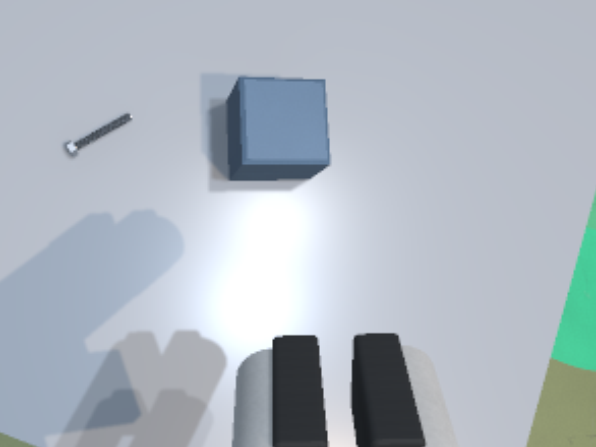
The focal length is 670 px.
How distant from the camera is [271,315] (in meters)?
0.222

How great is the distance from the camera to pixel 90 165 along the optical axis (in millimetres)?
213

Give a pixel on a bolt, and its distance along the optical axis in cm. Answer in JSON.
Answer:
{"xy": [96, 135], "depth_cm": 21.2}

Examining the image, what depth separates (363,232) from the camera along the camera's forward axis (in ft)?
0.769

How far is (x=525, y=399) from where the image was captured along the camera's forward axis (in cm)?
24.2

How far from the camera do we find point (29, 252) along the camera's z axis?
0.205 m

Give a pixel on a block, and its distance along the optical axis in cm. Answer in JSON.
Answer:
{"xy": [277, 129], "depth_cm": 20.2}

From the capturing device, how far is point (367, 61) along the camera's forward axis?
0.244 m

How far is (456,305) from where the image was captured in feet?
0.787

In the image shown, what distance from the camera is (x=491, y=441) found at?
23.6 centimetres
